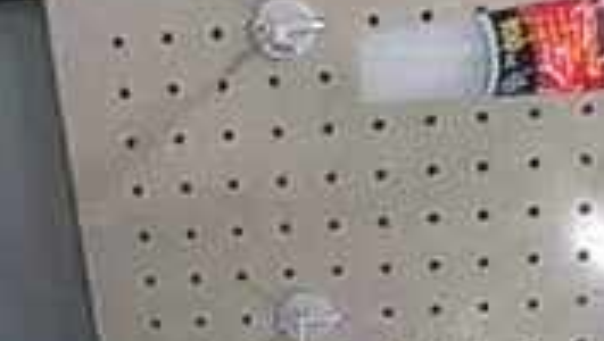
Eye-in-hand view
How far does the spot at x=363, y=301 sit from the spot at x=428, y=312? I need it in mm. Return JSON.
=> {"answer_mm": 40}
Less than 600mm from the camera: is that where the spot at x=69, y=66 is? Return JSON.
=> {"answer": true}
Check whether the distance from the camera to the spot at x=424, y=223 exceeds 600mm. Return JSON.
=> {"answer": false}
Length of the straight line joining the spot at x=513, y=18 and the spot at x=264, y=39? I need it in mm. Return JSON.
=> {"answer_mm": 144}
camera to the spot at x=363, y=301 distance pls
I need it in mm. Return JSON.
=> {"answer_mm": 450}
I wonder if the spot at x=428, y=312 is further away from the camera than the spot at x=513, y=18. Return JSON.
=> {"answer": true}
